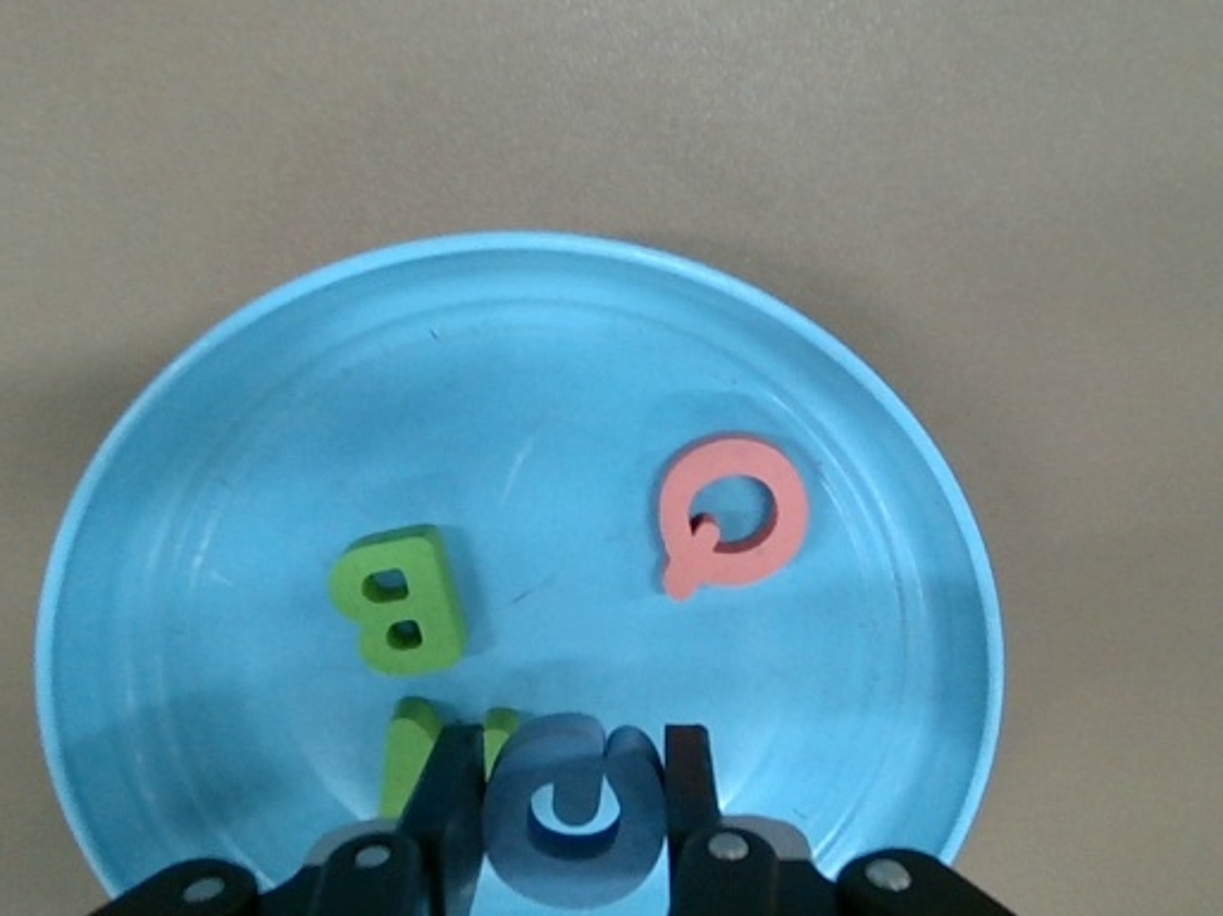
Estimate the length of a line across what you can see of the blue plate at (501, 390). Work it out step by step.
Real size ≈ 18.2 cm
Opposite edges: (50, 569), (980, 544)
Apparent size = √((980 - 50)² + (569 - 544)²) = 930 px
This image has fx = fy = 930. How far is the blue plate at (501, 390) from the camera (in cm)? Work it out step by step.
Distance = focal length · real size / apparent size = 930 · 18.2 / 930 = 18.2 cm
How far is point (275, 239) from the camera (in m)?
0.188
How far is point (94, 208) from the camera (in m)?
0.185
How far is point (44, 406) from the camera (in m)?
0.194
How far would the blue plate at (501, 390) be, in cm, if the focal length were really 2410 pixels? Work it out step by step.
Distance = focal length · real size / apparent size = 2410 · 18.2 / 930 = 47.2 cm
